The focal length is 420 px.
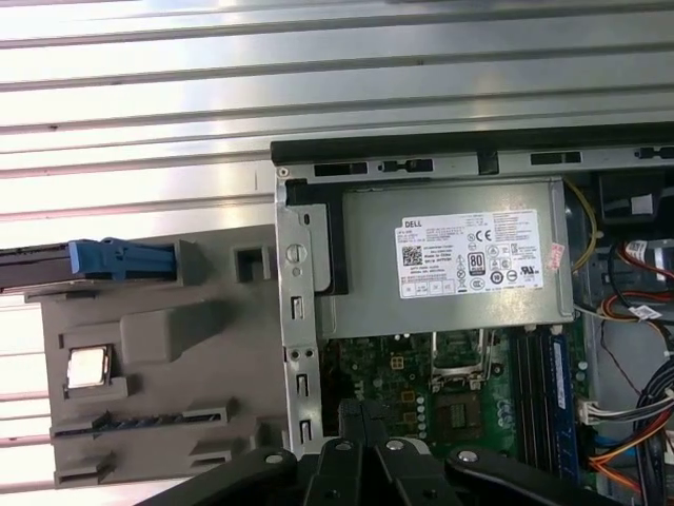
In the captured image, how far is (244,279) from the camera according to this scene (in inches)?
13.68

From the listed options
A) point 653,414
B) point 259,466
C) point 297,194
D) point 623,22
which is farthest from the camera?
point 623,22

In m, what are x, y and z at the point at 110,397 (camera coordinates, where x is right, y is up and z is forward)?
(-0.190, -0.118, 0.350)

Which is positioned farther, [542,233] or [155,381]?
[155,381]

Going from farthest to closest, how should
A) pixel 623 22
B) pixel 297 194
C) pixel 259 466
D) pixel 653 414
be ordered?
pixel 623 22 → pixel 653 414 → pixel 297 194 → pixel 259 466

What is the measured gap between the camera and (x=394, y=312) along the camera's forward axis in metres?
0.220

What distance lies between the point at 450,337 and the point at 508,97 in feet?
0.760

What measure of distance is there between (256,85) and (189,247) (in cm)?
16.2

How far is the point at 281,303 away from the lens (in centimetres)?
20.6

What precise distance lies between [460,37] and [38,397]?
1.670ft

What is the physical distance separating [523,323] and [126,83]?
0.387 meters

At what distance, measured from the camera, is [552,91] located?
393 mm

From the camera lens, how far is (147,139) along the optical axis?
0.381m

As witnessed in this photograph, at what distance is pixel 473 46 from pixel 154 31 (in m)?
0.300

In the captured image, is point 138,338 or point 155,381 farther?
point 155,381

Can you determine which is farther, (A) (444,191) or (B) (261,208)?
(B) (261,208)

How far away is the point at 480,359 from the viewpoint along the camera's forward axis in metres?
0.359

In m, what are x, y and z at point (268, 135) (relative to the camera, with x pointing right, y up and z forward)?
(-0.061, 0.112, 0.384)

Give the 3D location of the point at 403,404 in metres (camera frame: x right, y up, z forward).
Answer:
(0.059, -0.125, 0.355)

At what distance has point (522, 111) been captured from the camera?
392mm

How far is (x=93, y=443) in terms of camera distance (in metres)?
0.359

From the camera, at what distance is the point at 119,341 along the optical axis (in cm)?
36.0

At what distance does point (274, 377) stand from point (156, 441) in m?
0.116
